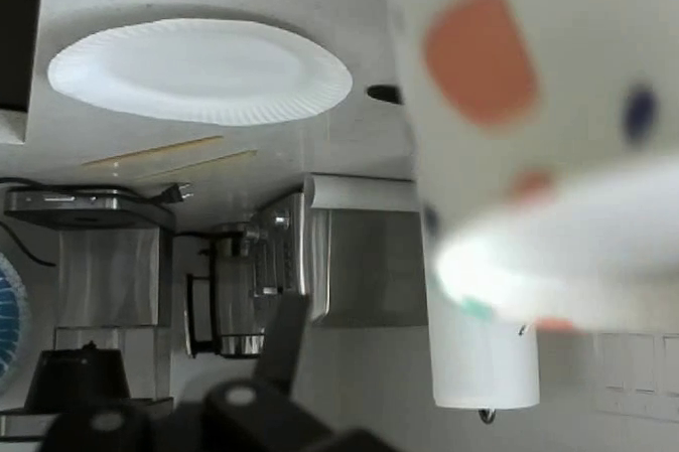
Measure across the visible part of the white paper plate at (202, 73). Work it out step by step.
Physical size ≈ 21.8 cm
Edge pixels: (49, 62), (352, 80)
Size in pixels = √((352 - 49)² + (80 - 62)²) = 304 px
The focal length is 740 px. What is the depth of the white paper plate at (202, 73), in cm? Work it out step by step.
Distance = focal length × physical size / size in pixels = 740 × 21.8 / 304 = 53.1 cm
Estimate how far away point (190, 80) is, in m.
0.600
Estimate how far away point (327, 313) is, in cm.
101.0
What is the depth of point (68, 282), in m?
1.176
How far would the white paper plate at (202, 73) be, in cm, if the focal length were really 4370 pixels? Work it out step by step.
Distance = focal length × physical size / size in pixels = 4370 × 21.8 / 304 = 313.4 cm
